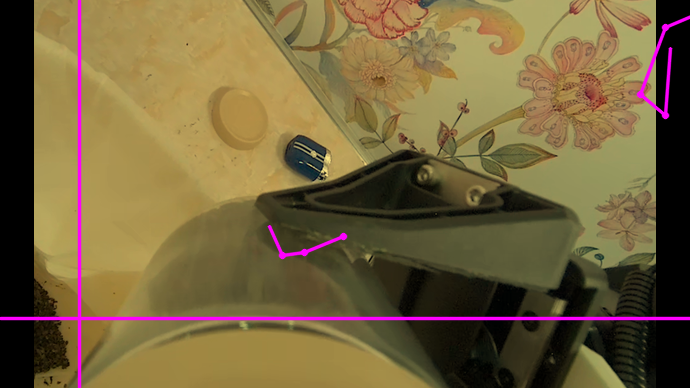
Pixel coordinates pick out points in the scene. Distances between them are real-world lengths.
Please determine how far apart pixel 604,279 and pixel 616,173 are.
Measured point to point, pixel 604,279 and pixel 616,173 are 585 mm apart.
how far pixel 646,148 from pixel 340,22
The distance from pixel 646,148 to pixel 340,22 is 445 mm.
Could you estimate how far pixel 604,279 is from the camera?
The z-distance from the camera to pixel 604,279 is 143 mm.
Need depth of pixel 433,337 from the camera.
The distance between the camera and pixel 433,337 comes out to 162 mm.
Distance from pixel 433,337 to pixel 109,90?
distance from pixel 109,90 to pixel 433,337 is roughly 172 mm
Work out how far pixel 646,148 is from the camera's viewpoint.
The depth of pixel 646,148 is 618 mm.
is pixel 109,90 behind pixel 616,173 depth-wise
No
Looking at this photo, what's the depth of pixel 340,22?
From where the picture was taken, pixel 340,22 is about 691 mm away.
